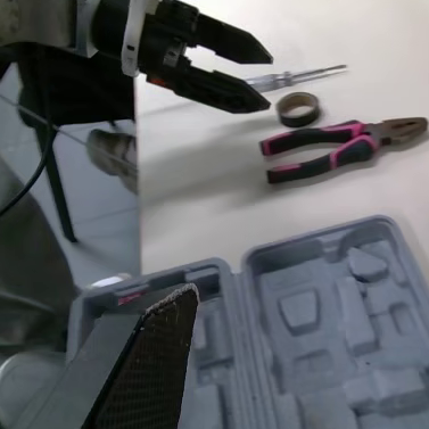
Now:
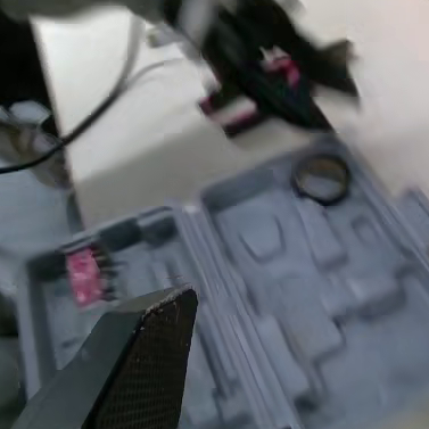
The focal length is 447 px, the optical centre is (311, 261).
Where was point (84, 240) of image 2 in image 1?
[137, 286]
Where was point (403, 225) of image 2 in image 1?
out of view
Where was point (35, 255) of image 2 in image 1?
[93, 295]
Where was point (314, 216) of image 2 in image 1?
[353, 295]
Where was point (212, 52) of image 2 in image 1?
moved
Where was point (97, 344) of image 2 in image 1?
on the gripper
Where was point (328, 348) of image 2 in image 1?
out of view
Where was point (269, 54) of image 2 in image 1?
moved
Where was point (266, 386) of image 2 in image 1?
out of view
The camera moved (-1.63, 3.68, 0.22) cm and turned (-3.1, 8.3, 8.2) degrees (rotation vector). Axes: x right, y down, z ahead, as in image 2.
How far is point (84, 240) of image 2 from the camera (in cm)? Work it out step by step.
In image 1: (137, 286)
Lens distortion: small
Without the rotation = (137, 286) rotated by (3.1, -8.3, -8.2) degrees = (62, 294)
Shift in y = 294 - 240 = 54 px
Pixels from centre = 294 - 261 = 33 px
Depth = (focal length * move down - pixels from centre * move ahead) / shift = (447 * 3.68 - 33 * 0.22) / 54 = (1644.96 - 7.26) / 54 = 1637.7 / 54 = 30.3 cm
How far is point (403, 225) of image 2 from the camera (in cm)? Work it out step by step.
In image 1: out of view, so can't triangulate
Depth ≈ 29.7 cm
